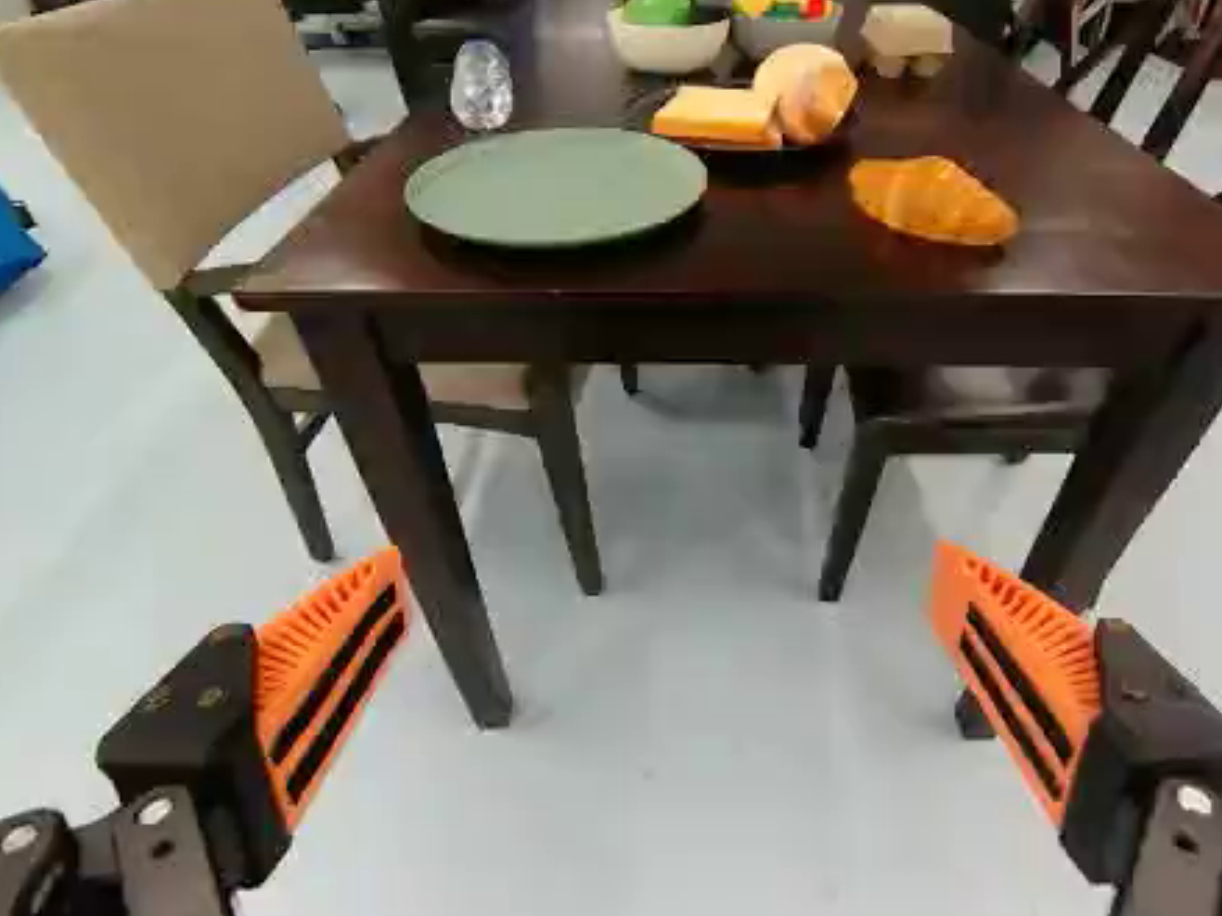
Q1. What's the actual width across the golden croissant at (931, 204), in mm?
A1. 65 millimeters

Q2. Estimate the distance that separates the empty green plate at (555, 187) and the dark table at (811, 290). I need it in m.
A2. 0.256 meters

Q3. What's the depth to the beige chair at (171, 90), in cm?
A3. 74.9 centimeters

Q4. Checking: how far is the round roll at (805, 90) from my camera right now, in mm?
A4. 625 millimeters

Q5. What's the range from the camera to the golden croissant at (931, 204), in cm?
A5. 49.6 centimeters

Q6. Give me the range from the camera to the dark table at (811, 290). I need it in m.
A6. 0.454 meters

